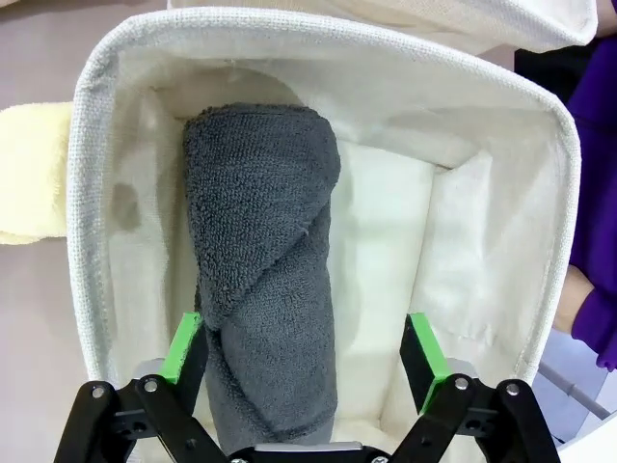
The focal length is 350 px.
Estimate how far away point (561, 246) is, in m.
0.154
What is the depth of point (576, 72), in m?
0.318
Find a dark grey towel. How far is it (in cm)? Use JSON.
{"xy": [265, 261], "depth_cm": 16.3}
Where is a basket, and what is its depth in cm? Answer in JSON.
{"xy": [83, 193], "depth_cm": 10.0}
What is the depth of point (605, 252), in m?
0.298
